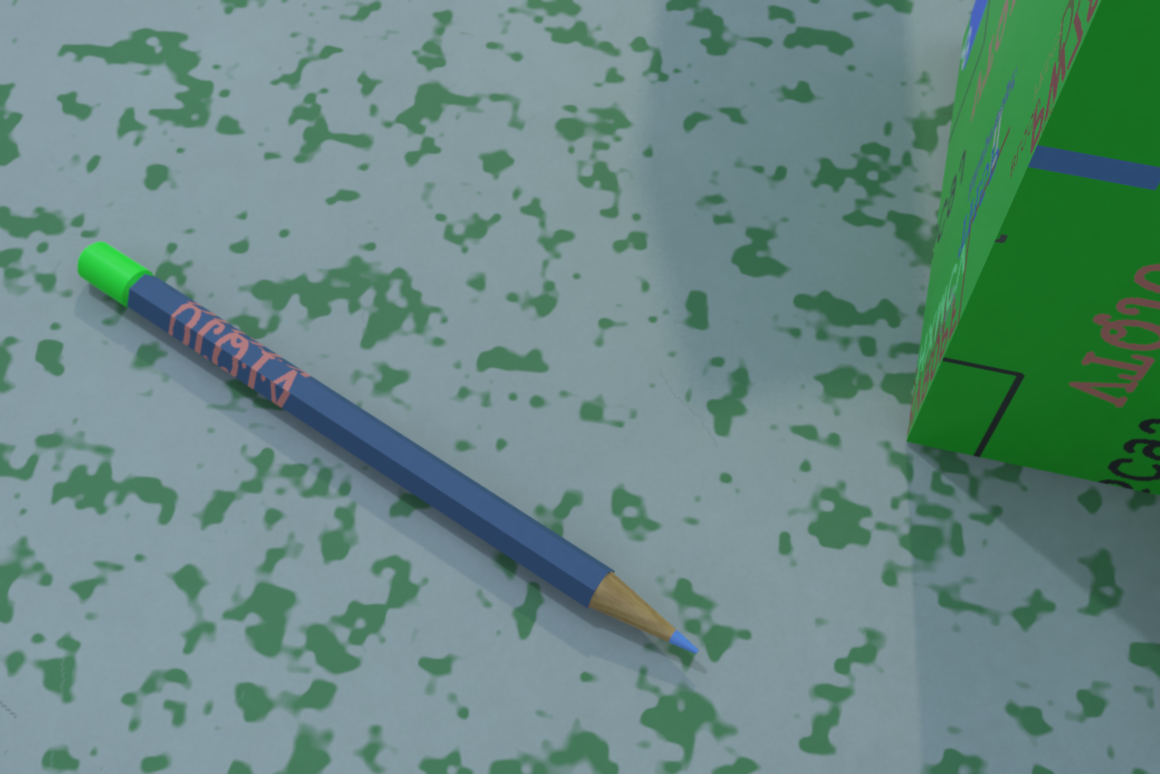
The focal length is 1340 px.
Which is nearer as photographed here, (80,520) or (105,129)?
(80,520)

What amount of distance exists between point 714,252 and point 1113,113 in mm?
104

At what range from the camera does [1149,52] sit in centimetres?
15.0

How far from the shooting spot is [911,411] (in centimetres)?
23.6

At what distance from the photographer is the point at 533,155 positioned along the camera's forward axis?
268 mm

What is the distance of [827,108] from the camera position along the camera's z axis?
0.274 meters

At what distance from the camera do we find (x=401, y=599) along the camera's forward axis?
22.0cm

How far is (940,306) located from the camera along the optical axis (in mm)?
227

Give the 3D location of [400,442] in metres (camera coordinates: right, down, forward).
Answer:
(-0.030, 0.009, 0.227)

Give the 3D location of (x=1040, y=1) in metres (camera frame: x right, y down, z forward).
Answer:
(0.065, -0.054, 0.188)

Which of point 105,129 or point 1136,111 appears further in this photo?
point 105,129

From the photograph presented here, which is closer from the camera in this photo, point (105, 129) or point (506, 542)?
point (506, 542)

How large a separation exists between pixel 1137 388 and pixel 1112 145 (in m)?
0.054

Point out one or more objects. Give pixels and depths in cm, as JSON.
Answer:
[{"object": "pencil", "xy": [374, 442], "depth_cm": 22.7}]

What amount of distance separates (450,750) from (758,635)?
5.2 cm

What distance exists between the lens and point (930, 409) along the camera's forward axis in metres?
0.223

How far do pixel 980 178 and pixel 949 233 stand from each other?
0.025 metres

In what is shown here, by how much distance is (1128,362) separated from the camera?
0.654 feet
